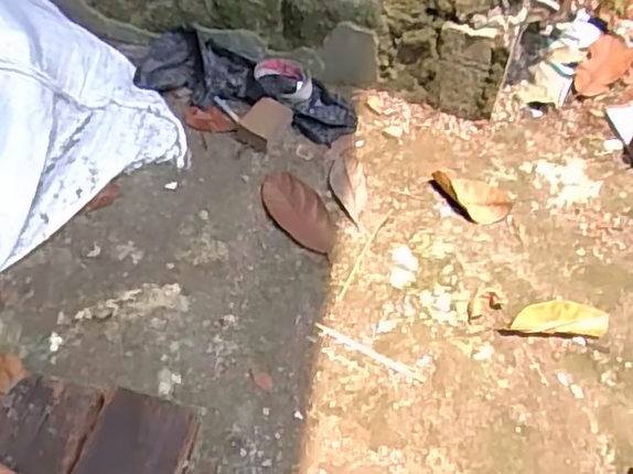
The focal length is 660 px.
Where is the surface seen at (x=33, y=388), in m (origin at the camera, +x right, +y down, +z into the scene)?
(-0.175, 0.094, 0.411)

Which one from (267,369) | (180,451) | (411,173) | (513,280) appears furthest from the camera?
(411,173)

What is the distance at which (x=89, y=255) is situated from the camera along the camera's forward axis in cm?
83.8

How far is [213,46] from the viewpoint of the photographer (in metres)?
1.015

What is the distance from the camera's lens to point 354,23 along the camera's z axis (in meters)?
0.970

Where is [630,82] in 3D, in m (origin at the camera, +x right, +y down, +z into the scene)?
(0.511, -0.253, 1.084)

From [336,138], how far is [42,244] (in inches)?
16.96

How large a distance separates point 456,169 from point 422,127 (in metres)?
0.091

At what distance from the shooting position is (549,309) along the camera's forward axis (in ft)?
2.700

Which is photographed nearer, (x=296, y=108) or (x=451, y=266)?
(x=451, y=266)

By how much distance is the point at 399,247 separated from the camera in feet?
2.909

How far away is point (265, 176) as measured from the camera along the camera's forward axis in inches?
36.73

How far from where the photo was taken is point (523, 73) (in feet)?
3.501

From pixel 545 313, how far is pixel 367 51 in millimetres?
464

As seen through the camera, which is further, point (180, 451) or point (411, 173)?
point (411, 173)

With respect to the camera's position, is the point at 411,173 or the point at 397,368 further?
the point at 411,173

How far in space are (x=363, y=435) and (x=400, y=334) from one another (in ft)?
0.441

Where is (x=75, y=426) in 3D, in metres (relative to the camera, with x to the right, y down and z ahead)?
(-0.145, 0.114, 0.401)

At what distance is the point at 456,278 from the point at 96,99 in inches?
21.67

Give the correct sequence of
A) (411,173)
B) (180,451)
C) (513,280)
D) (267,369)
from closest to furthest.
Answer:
(180,451)
(267,369)
(513,280)
(411,173)

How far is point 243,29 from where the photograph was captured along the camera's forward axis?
100.8cm

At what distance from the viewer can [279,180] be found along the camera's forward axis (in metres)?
0.924

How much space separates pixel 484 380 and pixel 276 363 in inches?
9.68
